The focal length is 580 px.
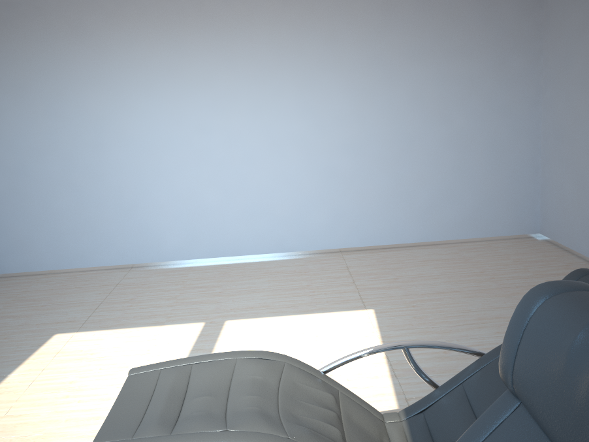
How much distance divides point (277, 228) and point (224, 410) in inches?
180

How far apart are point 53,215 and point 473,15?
5.04 meters

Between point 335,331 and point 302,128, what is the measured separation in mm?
2713

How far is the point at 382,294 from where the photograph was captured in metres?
5.10

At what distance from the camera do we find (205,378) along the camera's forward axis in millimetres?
2231

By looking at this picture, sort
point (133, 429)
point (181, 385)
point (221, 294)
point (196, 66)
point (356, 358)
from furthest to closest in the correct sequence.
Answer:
point (196, 66) → point (221, 294) → point (356, 358) → point (181, 385) → point (133, 429)

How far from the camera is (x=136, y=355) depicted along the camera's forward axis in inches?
165

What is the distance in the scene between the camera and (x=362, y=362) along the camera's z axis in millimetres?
3818

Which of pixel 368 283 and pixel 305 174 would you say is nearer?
pixel 368 283

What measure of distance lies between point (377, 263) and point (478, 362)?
3644mm

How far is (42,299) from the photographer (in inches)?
222

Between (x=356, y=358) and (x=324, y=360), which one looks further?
(x=324, y=360)

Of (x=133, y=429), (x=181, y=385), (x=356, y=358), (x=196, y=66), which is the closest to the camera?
(x=133, y=429)

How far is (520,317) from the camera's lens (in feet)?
4.48

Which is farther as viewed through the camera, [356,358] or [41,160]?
[41,160]

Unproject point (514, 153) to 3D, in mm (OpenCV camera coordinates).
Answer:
(2466, -760, 6474)

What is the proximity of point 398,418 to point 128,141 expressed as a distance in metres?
4.77

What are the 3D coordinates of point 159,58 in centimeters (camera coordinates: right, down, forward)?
(-143, -172, 615)

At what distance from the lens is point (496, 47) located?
6.24 metres

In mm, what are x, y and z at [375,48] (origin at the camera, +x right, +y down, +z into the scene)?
(868, -1840, 6198)

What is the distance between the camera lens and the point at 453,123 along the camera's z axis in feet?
20.9

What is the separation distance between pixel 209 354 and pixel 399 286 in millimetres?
3184

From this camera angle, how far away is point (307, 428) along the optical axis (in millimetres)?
1964
